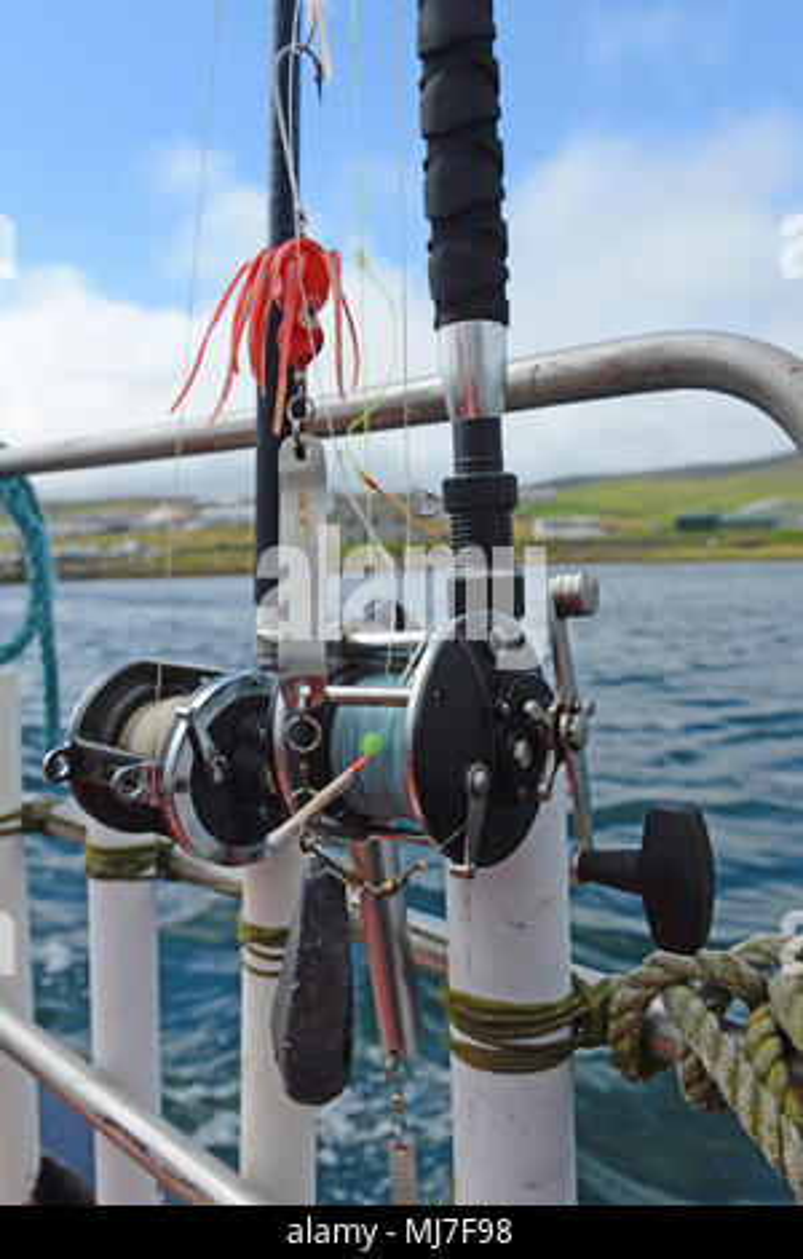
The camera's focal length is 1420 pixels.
Between the silver fishing reel at (426, 743) and the red squid skirt lure, the more distant from the lens is the red squid skirt lure.
The real width of the silver fishing reel at (426, 743) is roughly 0.128 m.
The red squid skirt lure measures 0.077 m across.
